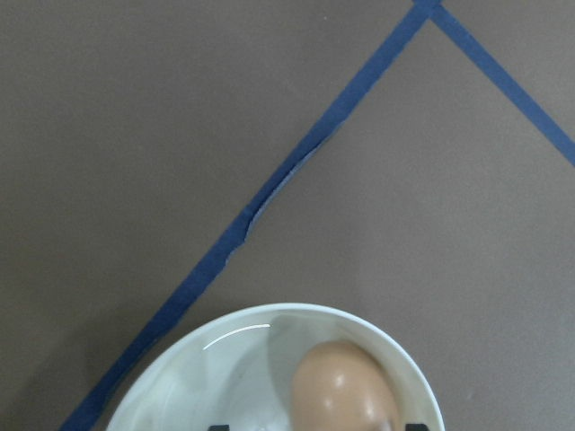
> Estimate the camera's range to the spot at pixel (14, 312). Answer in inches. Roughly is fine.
It's about 6 inches away.
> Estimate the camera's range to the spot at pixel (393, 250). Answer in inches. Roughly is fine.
It's about 8 inches away.
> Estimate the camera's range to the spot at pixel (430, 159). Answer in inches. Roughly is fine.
It's about 8 inches away.
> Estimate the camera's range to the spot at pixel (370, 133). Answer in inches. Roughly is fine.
It's about 8 inches away.
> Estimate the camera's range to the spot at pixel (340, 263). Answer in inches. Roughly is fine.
It's about 8 inches away.
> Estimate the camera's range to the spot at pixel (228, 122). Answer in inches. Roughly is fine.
It's about 7 inches away.
